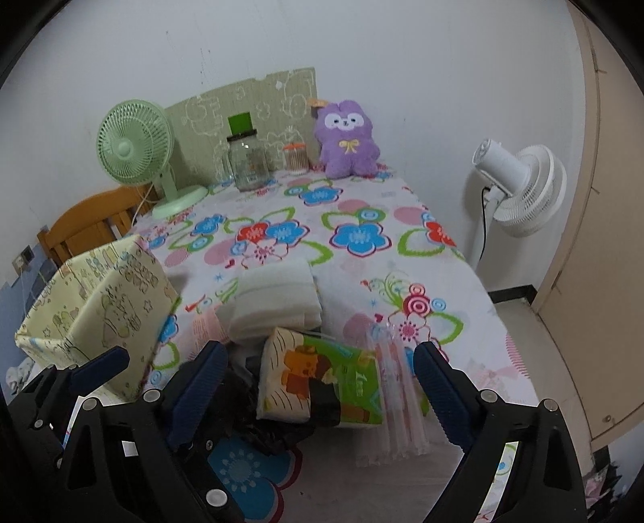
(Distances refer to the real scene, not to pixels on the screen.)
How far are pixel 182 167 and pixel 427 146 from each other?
2.413 feet

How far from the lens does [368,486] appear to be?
114mm

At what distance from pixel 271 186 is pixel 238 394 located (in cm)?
49.7

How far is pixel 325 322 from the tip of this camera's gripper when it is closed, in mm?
97

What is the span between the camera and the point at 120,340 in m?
0.17

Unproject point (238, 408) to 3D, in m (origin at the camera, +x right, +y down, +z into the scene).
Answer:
(-0.056, 0.092, 0.148)

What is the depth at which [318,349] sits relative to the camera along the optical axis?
0.14 m

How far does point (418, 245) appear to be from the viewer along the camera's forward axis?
29.9 centimetres

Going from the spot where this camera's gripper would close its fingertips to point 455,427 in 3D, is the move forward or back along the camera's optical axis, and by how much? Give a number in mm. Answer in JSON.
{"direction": "back", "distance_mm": 66}

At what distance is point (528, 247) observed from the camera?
827 millimetres

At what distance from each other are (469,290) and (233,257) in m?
0.30

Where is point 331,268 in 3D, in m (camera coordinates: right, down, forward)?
(0.013, -0.009, 0.286)

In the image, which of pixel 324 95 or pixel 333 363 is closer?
pixel 333 363

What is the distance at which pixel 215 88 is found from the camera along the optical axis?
48.3 centimetres

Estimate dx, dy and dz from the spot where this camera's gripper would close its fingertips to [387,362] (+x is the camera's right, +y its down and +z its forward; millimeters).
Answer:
(45, 24, 31)

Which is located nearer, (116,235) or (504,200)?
(504,200)

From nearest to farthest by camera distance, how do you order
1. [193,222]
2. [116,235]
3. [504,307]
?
[193,222], [116,235], [504,307]

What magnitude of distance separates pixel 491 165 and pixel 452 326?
521mm

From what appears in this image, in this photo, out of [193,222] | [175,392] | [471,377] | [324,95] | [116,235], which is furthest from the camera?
[116,235]

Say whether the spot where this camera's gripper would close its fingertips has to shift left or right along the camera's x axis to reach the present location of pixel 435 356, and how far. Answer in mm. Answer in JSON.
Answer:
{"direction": "right", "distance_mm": 47}

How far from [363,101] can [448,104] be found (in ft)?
0.83

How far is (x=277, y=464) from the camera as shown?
0.433ft

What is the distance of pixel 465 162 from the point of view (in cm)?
62.0

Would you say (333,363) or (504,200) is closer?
(333,363)

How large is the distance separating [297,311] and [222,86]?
0.66 metres

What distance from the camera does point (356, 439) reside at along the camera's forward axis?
0.459 ft

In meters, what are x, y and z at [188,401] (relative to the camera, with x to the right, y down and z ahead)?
(-0.046, 0.044, 0.069)
